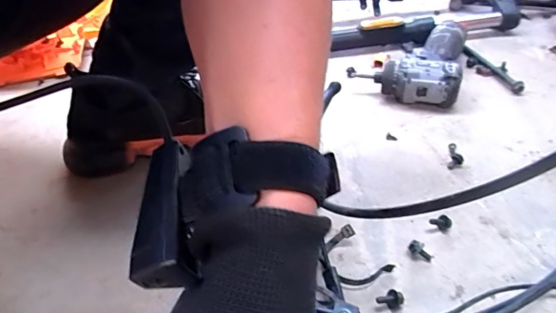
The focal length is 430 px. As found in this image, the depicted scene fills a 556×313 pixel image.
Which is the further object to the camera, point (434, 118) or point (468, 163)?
point (434, 118)

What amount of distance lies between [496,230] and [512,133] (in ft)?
0.619

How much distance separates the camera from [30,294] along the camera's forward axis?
0.383 meters

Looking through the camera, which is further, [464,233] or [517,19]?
[517,19]

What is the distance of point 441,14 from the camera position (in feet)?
2.827

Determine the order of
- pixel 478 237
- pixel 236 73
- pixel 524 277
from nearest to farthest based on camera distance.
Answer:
pixel 236 73 < pixel 524 277 < pixel 478 237

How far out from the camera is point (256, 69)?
18.6 centimetres

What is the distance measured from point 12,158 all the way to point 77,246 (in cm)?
21.9

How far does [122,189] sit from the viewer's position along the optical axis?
19.48 inches

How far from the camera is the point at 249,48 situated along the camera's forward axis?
0.190 metres

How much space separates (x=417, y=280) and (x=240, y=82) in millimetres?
272

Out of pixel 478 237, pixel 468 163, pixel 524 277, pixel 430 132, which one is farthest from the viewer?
pixel 430 132

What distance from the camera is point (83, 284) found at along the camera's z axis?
1.268 feet

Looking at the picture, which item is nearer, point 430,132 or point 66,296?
point 66,296

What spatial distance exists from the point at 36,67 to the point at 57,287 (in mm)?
519

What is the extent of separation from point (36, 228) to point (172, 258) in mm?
334

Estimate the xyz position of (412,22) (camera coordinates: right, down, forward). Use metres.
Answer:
(0.233, -0.231, 0.745)

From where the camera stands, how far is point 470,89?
0.655m

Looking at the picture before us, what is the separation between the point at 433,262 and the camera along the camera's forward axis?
387 millimetres

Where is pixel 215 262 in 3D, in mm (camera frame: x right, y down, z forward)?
(-23, 39, 161)

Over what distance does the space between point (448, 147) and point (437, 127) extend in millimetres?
46

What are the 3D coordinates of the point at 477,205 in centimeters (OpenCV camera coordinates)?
(20.6, 5.1, 44.6)

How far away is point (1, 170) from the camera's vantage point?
0.543m
